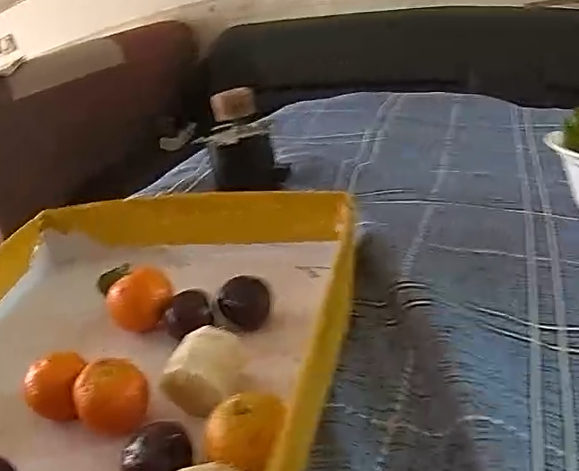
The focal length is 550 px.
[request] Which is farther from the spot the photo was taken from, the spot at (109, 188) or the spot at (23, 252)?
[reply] spot at (109, 188)
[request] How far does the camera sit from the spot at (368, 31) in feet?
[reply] 5.1
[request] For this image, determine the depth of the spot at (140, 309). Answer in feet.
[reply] 0.9
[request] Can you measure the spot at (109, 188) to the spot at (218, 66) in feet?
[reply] 1.9
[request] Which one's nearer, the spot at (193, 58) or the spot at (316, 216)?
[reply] spot at (316, 216)
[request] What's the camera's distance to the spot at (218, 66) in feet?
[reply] 5.7
